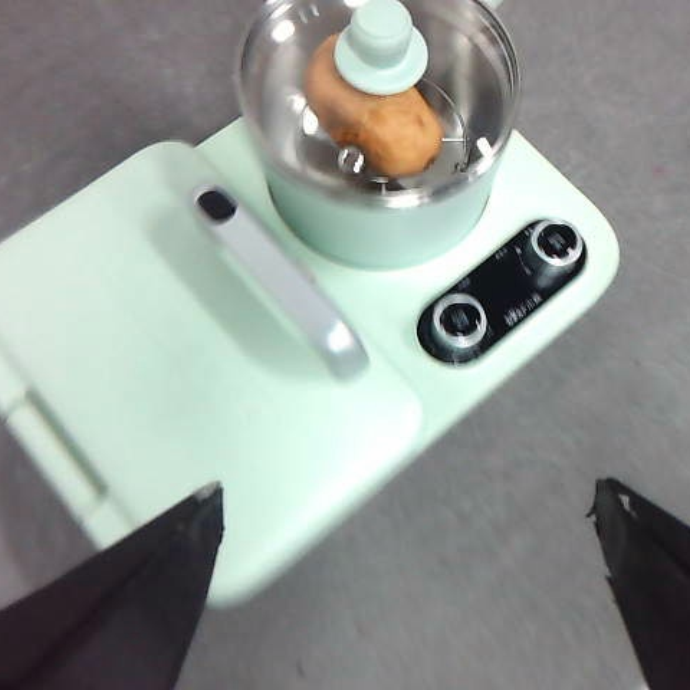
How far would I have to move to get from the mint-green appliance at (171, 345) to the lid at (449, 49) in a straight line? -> Estimated: 24.4 centimeters.
